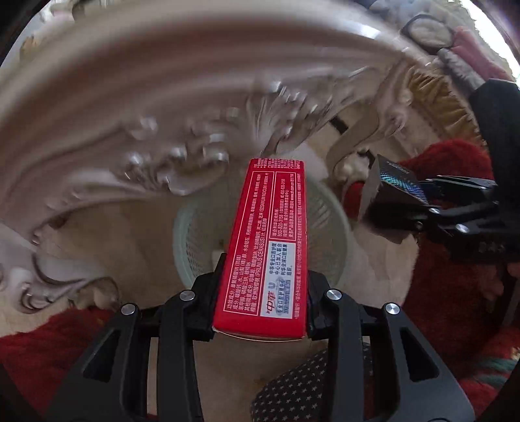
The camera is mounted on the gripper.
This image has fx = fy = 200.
Set the gripper width for the long red toothpaste box seen at (266, 240): how wide is it? Measure in centimeters. Number only.

3.3

What is the true 3D distance from the long red toothpaste box seen at (266, 240) to the black box seen at (393, 188)? Measure in centimeters. Number only.

7.9

What depth would a depth sensor at the camera report for the long red toothpaste box seen at (266, 240)? Measure in centimeters. Number only.

8.5

